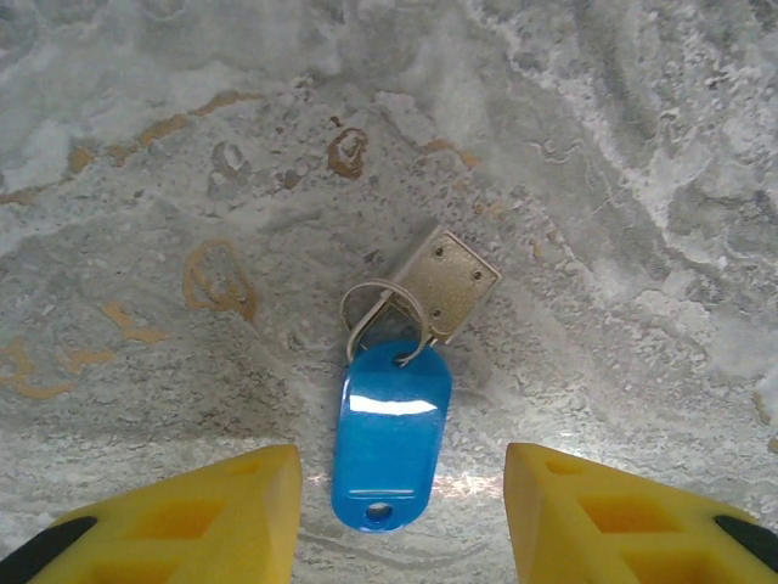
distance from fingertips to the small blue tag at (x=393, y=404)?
1.3 centimetres
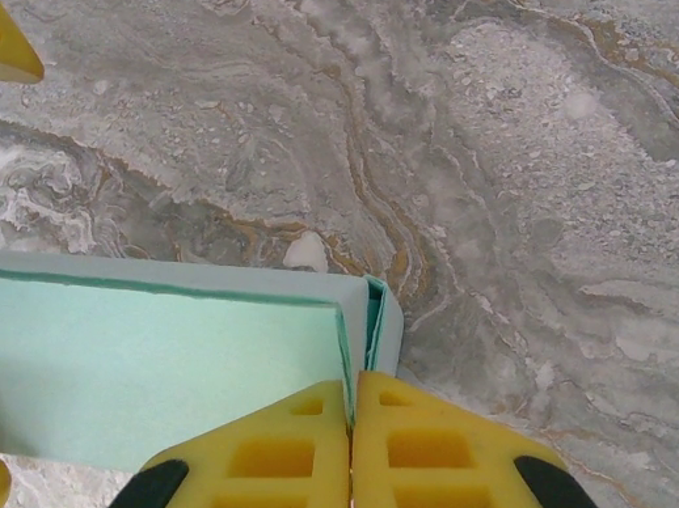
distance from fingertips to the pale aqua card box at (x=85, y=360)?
5.4 centimetres
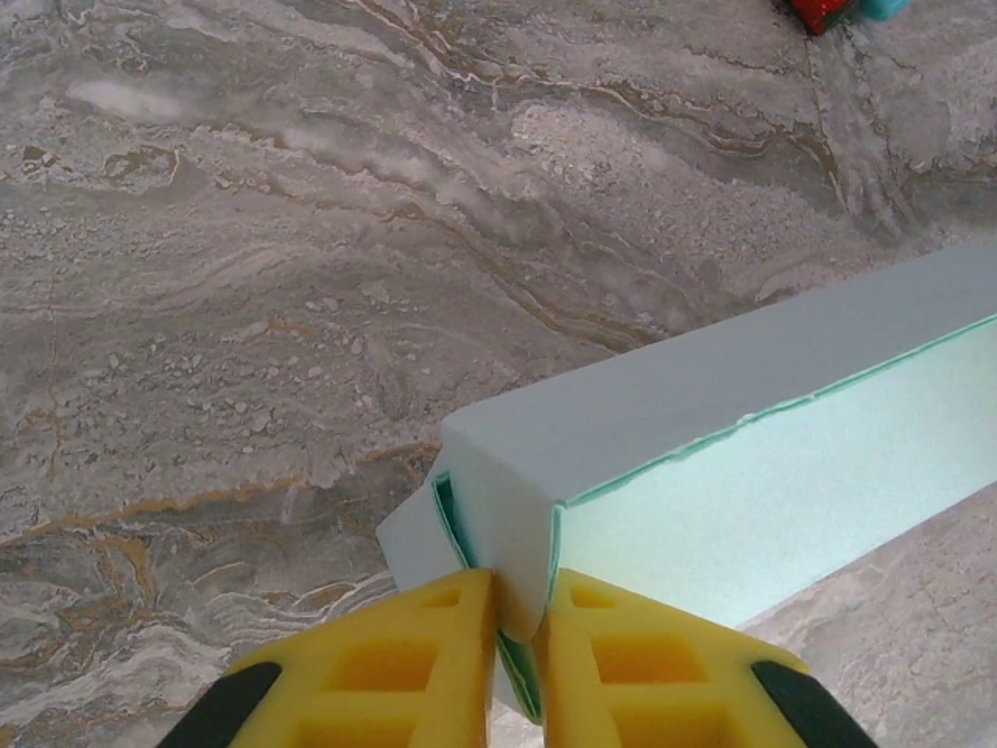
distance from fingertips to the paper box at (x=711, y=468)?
3.8 centimetres
